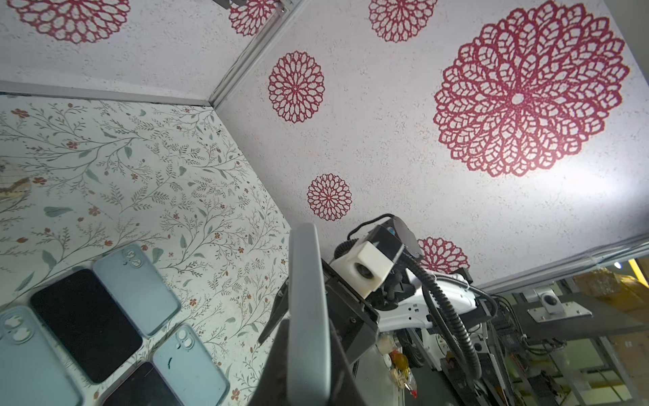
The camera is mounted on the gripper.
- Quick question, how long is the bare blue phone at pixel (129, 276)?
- 14.4 cm
